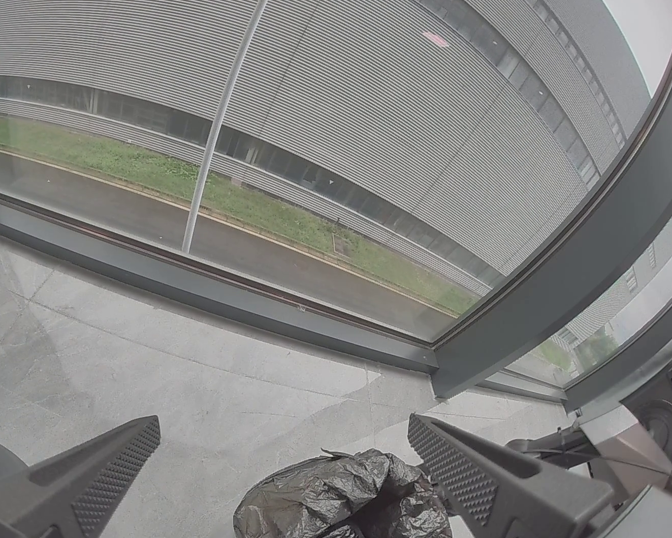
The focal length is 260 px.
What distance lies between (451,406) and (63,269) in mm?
1100

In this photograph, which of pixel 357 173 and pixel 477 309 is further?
pixel 477 309

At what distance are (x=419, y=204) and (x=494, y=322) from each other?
404 mm

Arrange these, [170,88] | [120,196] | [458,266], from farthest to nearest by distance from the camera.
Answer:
[458,266] > [120,196] > [170,88]

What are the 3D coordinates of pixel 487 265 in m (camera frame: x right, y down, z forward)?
(0.387, -0.013, 0.647)

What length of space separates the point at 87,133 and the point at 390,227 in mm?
626

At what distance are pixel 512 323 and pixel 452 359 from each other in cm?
20.3

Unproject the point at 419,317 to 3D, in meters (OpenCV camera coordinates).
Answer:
(0.240, 0.135, 0.749)

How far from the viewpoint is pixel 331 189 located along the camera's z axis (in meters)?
0.49

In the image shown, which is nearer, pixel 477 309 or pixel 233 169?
pixel 233 169

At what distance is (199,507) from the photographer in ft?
0.87

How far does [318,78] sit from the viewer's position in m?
0.36

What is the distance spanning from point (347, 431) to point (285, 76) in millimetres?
662

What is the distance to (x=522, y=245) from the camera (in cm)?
61.6

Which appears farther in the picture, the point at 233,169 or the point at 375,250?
the point at 375,250

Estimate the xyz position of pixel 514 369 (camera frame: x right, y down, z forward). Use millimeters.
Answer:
(838, 435, 1076)

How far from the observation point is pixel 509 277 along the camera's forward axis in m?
0.67

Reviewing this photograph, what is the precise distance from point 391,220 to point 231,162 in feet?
1.07

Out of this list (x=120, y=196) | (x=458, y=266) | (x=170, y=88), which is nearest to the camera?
(x=170, y=88)

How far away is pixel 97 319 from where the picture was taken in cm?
36.1

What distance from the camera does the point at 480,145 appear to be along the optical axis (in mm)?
450

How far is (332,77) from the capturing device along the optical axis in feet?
1.18

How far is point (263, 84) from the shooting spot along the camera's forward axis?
0.35 m
